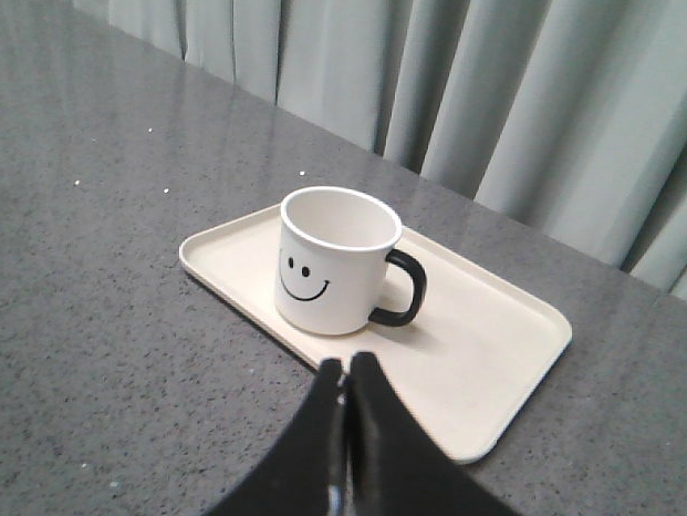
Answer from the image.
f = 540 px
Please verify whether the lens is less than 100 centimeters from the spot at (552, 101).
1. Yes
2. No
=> 1.
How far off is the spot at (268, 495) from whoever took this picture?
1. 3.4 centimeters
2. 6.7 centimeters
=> 2.
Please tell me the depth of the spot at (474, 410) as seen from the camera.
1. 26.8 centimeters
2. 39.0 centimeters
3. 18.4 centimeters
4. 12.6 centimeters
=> 2.
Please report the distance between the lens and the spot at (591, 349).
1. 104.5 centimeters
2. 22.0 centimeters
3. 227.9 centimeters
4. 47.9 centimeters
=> 4.
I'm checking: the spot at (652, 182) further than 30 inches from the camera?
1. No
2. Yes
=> 1.
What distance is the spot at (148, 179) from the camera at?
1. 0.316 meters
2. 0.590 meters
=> 2.
